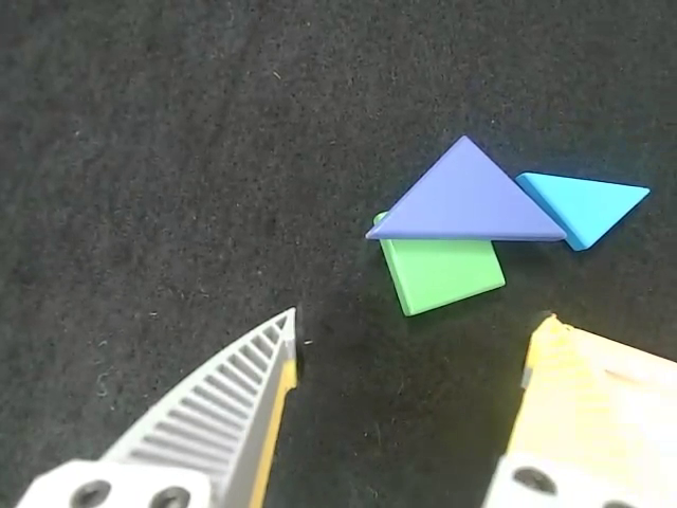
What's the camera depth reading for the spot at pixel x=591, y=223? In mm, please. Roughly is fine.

Roughly 165 millimetres.

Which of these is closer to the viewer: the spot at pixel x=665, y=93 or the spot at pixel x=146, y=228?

The spot at pixel x=146, y=228.

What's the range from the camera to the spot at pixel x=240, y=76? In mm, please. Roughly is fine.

Roughly 170 millimetres.

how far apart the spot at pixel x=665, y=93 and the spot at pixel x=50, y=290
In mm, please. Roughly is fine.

Roughly 231 millimetres.

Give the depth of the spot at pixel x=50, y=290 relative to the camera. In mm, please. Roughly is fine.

Roughly 154 millimetres.

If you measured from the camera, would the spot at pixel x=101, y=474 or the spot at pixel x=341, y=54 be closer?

The spot at pixel x=101, y=474.

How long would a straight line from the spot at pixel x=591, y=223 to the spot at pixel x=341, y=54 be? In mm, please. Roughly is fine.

Roughly 106 millimetres.

